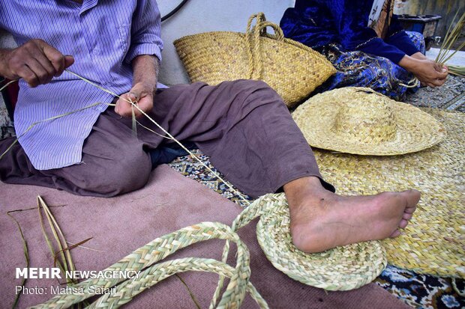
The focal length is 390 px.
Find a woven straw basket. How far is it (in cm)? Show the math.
Position in the image: (255, 59)
Endpoints: (174, 44), (333, 72)
Size in the image = √((333 − 174)² + (72 − 44)²) = 161 px
True size ≈ 55.3 cm
Distance from the camera = focal length × true size / size in the image = 390 × 55.3 / 161 = 134.0 cm
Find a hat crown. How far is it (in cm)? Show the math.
Position in the image: (366, 120)
Endpoints: (335, 117), (395, 123)
Size in the image = √((395 − 335)² + (123 − 117)²) = 60 px
True size ≈ 15.2 cm
Distance from the camera = focal length × true size / size in the image = 390 × 15.2 / 60 = 98.8 cm
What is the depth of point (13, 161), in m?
0.92
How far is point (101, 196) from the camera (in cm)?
87.4
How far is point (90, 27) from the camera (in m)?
0.90
